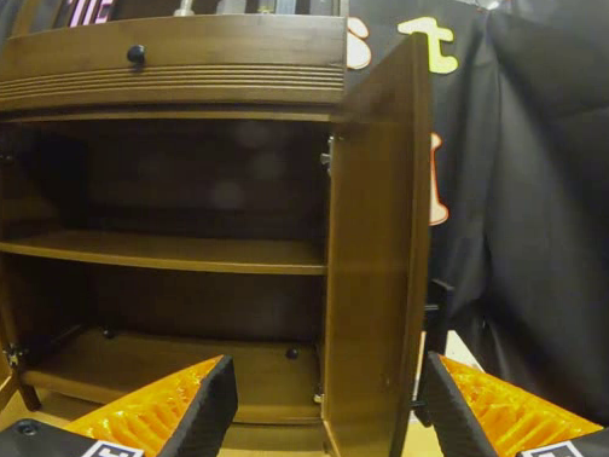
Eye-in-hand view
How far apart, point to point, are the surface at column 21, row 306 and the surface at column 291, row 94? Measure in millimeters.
609

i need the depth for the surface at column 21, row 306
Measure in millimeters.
542

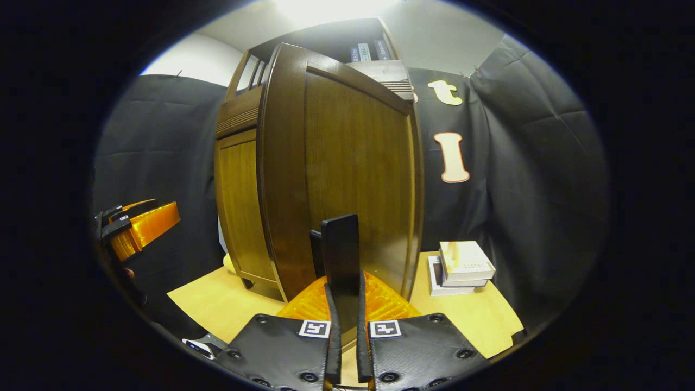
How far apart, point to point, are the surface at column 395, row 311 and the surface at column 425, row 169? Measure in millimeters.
906

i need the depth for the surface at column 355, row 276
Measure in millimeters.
131

